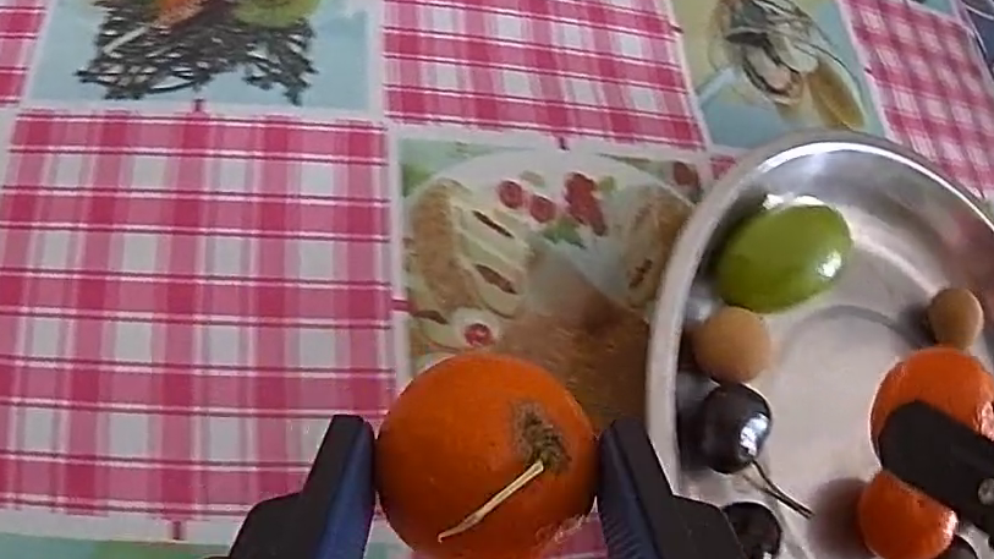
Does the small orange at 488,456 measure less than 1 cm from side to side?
no
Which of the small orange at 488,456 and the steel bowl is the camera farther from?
steel bowl
